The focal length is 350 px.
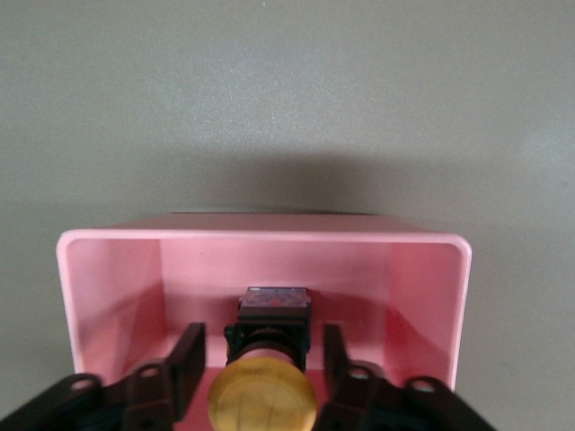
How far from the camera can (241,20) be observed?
169 mm

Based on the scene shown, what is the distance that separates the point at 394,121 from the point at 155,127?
123 millimetres

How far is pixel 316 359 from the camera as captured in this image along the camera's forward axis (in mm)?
203

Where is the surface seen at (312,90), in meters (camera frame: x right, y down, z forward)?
(0.011, -0.064, 0.175)

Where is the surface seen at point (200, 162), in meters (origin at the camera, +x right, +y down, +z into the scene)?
(-0.047, -0.028, 0.182)

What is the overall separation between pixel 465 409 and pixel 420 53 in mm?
155

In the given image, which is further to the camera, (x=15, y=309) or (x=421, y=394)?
(x=15, y=309)

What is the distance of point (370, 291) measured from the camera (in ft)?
0.638

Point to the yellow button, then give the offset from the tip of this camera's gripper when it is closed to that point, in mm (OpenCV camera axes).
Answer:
(263, 402), offset (2, 2, -49)

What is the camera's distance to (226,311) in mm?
197

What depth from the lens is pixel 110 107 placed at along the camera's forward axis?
0.582 feet

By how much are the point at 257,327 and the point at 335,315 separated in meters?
0.062

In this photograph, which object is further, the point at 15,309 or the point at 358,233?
the point at 15,309

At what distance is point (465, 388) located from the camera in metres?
0.206

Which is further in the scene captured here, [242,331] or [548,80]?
[548,80]

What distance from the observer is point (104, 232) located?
4.60 inches

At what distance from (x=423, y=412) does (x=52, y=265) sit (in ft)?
0.651

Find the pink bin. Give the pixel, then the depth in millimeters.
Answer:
(270, 235), 115 millimeters

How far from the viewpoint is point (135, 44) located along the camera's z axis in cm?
17.2
